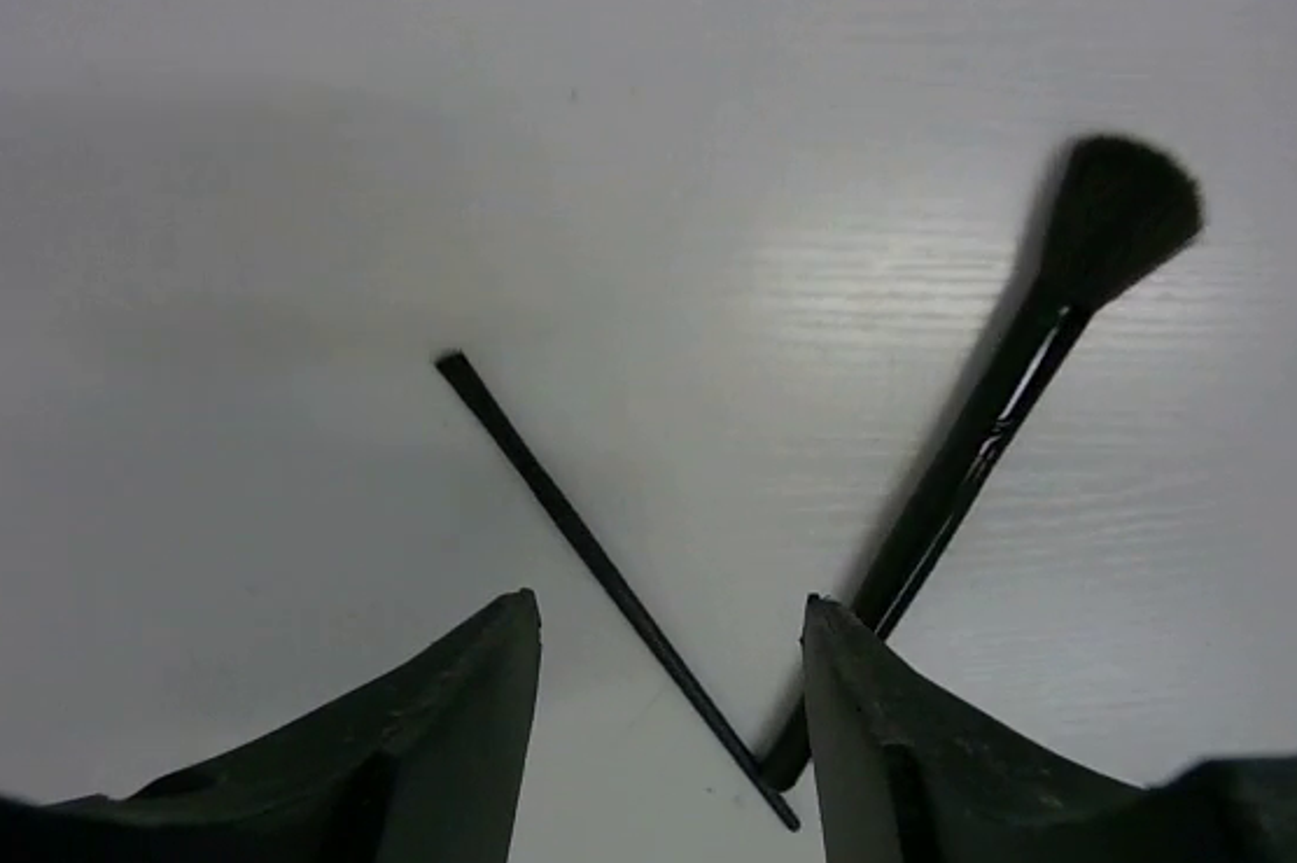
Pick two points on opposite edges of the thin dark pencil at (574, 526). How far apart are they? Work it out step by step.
True size ≈ 16.1 cm
Edges: (445, 355), (799, 824)
Apparent size = √((799 - 445)² + (824 - 355)²) = 588 px
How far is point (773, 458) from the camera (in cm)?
23.4
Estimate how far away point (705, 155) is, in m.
0.21
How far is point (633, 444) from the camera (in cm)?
22.9
